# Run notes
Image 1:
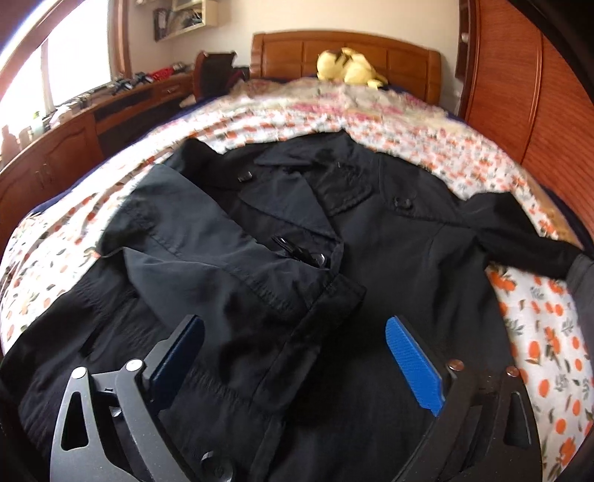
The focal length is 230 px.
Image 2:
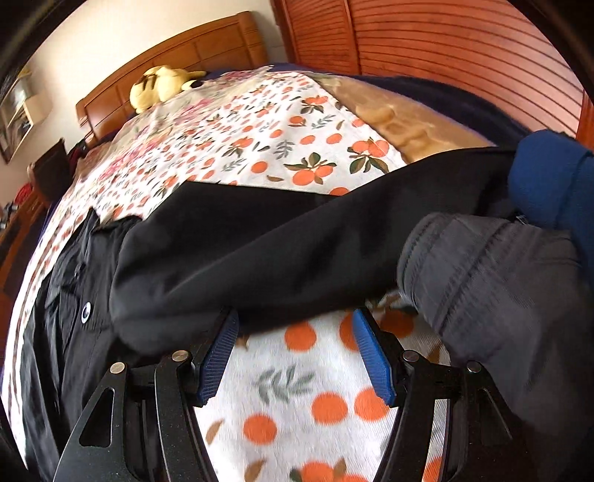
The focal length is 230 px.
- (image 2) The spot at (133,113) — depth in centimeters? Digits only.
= 104.7
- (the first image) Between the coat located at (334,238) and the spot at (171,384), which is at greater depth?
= coat located at (334,238)
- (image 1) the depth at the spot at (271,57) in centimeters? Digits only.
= 124.4
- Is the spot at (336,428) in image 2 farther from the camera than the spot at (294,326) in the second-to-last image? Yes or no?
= No
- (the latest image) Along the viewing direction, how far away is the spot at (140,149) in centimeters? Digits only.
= 55.1
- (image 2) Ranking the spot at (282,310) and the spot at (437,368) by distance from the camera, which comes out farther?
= spot at (282,310)
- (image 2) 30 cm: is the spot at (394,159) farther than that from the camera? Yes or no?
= No
